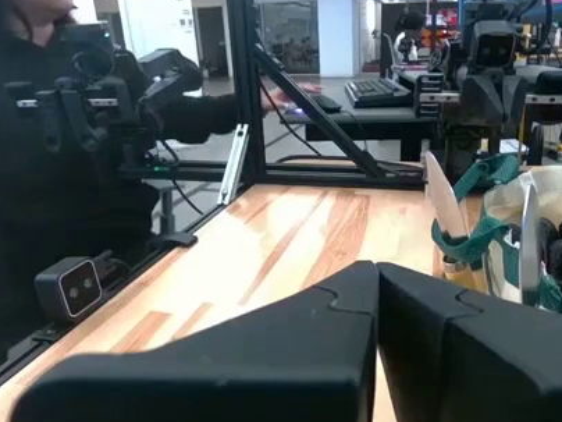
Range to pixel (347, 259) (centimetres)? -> 52.4
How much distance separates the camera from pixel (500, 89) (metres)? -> 0.498
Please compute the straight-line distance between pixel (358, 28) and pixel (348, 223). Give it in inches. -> 180.3
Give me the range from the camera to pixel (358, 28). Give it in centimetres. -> 470.2
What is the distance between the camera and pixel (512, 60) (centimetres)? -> 51.0
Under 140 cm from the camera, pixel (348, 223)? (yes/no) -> yes
